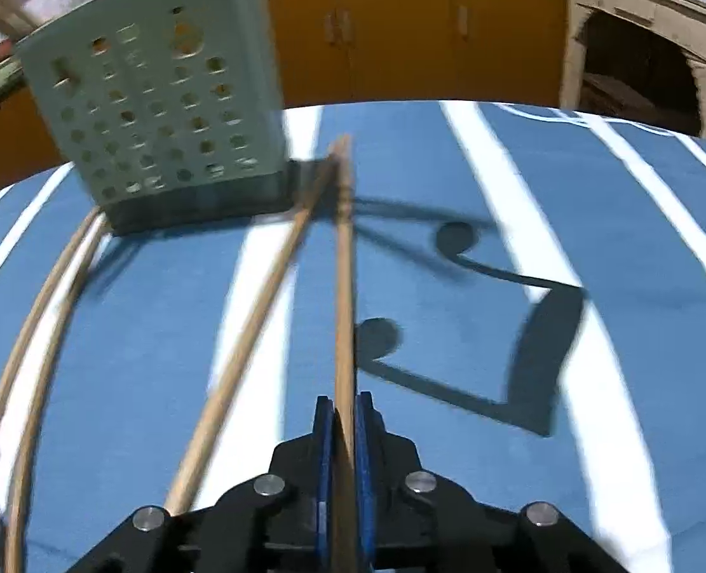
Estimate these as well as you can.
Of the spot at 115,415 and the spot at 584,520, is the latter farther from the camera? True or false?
False.
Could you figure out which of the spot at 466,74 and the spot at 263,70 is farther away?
Farther: the spot at 466,74
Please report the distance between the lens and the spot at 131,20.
It's 4.8 inches away.
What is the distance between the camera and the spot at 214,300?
I'd estimate 6.7 inches.
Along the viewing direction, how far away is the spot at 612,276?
It's about 6.3 inches away.
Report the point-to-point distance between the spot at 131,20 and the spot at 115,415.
Looks like 6.7 inches.
